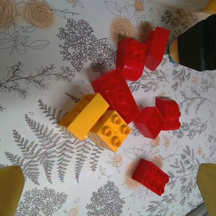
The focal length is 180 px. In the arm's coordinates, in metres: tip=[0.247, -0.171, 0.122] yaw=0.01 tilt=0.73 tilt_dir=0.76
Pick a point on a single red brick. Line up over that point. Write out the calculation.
Single red brick: pixel (150, 176)
Going straight down, the gripper lands at: (53, 143)
Offset right in the image ~ 0.124 m
Offset up in the image ~ -0.056 m
Image right, in the arm's axes = (cos(yaw), sin(yaw)) = (cos(0.01), sin(0.01)) = (1.000, 0.010)
Image up, in the arm's axes = (-sin(yaw), cos(yaw)) = (-0.010, 1.000)
Move = offset right * image right + offset up * image up = 0.124 * (1.000, 0.010) + (-0.056) * (-0.010, 1.000) = (0.125, -0.055) m
New position = tip + move = (0.247, -0.171) + (0.125, -0.055) = (0.372, -0.226) m
Distance to move = sqrt(0.125**2 + (-0.055)**2) = 0.137 m
Lined up before moving (within 0.02 m)? 0.137 >= 0.02, so no
